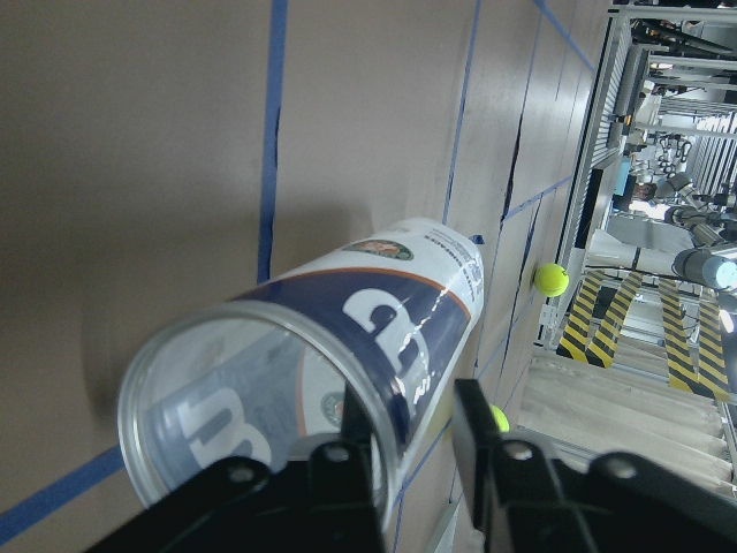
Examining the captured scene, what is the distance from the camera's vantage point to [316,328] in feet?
0.457

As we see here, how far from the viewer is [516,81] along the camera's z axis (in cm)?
56.6

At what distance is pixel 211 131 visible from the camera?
190mm

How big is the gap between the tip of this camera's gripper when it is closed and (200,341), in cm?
6.9

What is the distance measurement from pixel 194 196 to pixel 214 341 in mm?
54

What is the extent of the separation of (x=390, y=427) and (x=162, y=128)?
0.385 ft

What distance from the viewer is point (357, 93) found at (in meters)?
0.275

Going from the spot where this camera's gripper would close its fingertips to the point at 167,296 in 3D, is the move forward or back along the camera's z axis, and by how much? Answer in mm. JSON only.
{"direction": "forward", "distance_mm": 32}

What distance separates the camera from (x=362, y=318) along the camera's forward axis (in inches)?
6.00

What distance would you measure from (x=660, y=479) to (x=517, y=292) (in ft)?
2.816

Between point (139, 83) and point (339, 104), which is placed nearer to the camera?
point (139, 83)

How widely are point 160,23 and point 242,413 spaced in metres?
0.126

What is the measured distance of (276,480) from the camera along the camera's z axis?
10.8cm

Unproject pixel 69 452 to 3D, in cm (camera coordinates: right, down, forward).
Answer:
(-9.8, 5.6, 17.0)

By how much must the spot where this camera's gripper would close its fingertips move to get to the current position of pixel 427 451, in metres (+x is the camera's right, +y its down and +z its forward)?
(0.044, 0.159, 0.444)

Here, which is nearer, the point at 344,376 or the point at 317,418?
the point at 344,376

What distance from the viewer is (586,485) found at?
106 millimetres

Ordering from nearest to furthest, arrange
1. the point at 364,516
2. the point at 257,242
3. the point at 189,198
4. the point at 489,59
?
the point at 364,516, the point at 189,198, the point at 257,242, the point at 489,59

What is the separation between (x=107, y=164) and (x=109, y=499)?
0.118 meters

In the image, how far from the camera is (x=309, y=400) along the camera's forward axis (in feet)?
0.646

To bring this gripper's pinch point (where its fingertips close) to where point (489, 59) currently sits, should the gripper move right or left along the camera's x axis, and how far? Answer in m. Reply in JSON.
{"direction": "right", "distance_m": 0.085}

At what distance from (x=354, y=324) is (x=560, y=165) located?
38.34 inches

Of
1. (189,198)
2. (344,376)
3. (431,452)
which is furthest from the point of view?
(431,452)

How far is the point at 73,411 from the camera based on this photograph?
16.8cm

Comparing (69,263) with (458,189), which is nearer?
(69,263)

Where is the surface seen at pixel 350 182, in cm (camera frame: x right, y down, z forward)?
(-1.5, -5.0, 29.2)

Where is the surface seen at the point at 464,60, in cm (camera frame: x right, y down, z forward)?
(6.6, -16.2, 40.7)
